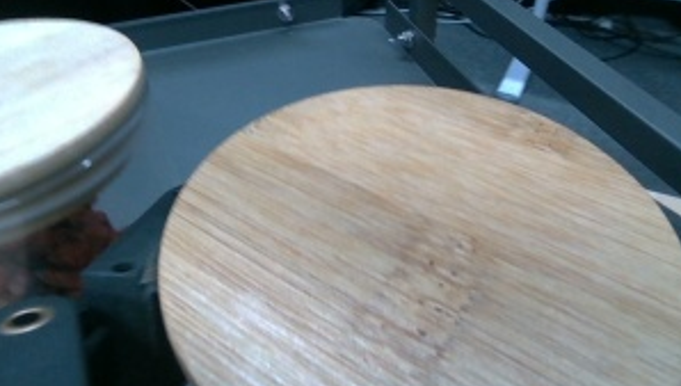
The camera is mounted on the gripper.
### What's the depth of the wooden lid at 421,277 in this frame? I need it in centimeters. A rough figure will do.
6cm.

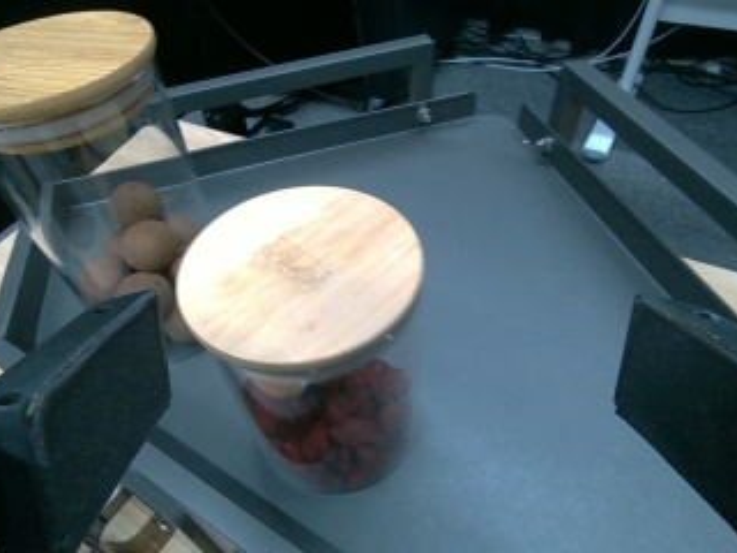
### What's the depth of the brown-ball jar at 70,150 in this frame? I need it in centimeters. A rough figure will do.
14cm.

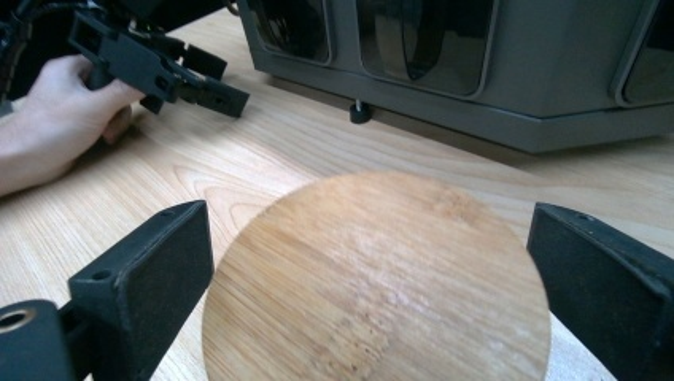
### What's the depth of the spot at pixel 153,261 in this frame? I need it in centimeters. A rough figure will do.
7cm.

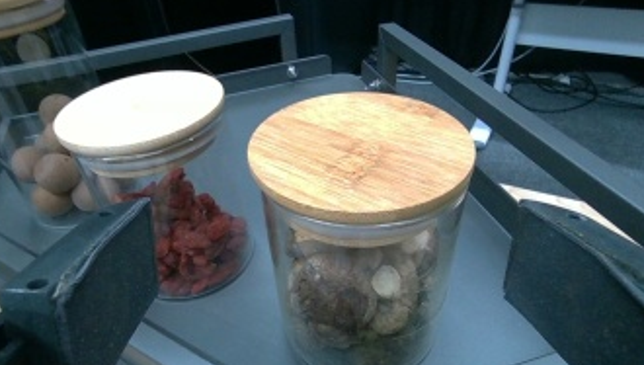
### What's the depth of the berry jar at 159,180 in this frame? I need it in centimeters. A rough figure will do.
16cm.

